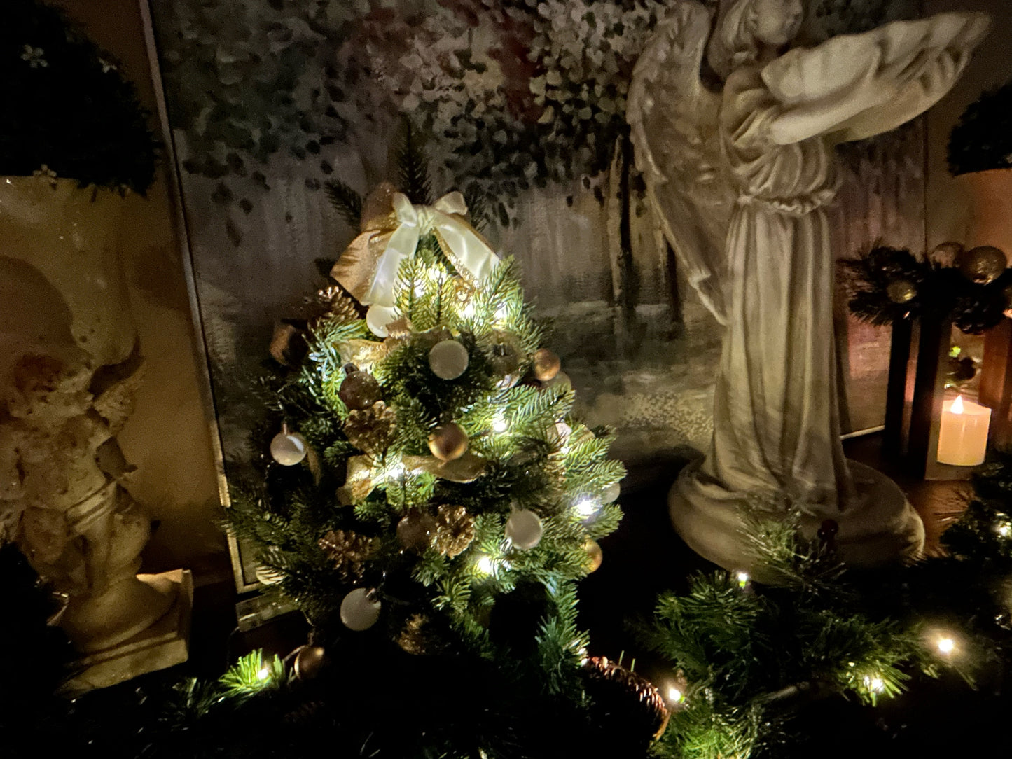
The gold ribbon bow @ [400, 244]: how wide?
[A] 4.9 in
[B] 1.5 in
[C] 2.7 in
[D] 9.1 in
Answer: A
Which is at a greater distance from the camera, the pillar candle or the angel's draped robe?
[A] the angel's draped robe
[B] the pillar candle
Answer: B
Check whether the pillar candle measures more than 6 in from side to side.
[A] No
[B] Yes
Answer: A
